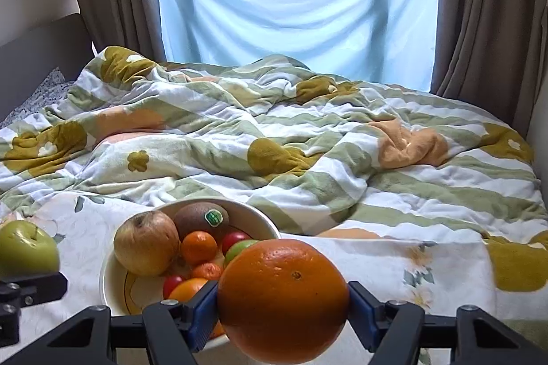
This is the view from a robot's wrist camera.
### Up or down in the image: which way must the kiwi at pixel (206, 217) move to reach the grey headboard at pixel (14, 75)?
Up.

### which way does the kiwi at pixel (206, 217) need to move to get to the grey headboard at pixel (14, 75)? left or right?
Left.

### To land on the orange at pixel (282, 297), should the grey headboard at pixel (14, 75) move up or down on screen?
Down.

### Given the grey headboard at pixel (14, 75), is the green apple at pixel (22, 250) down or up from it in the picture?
Down.

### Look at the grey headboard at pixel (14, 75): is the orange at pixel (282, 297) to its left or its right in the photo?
Right.

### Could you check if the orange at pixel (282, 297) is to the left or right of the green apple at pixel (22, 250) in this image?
Right.

